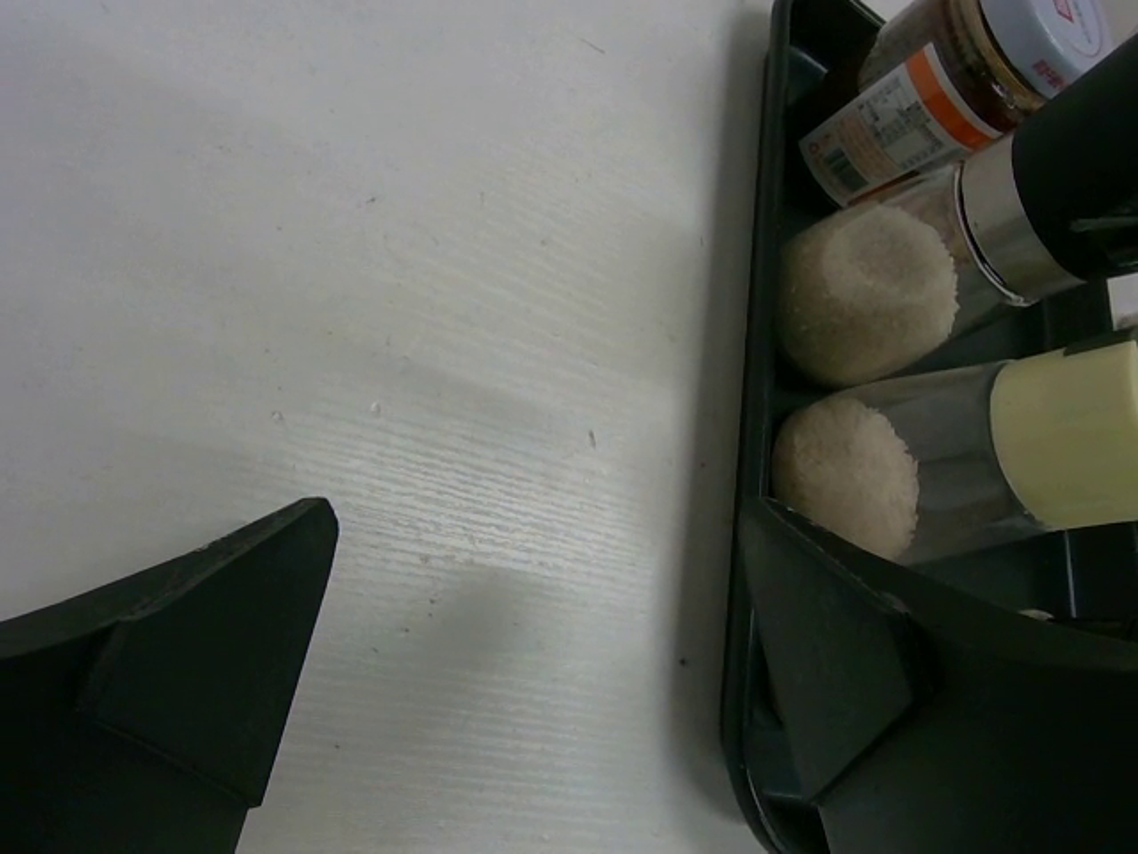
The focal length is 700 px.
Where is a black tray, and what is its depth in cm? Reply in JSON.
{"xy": [1041, 573], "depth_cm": 31.5}
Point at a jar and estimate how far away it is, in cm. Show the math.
Pixel: (946, 463)
Edge pixels: (945, 372), (980, 549)
Size in pixels = √((980 − 945)² + (549 − 372)²) = 180 px
Actual size ≈ 5.3 cm
Distance = focal length × actual size / size in pixels = 700 × 5.3 / 180 = 20.6 cm
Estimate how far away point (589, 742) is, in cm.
18.8
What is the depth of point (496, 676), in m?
0.180
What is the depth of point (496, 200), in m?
0.215
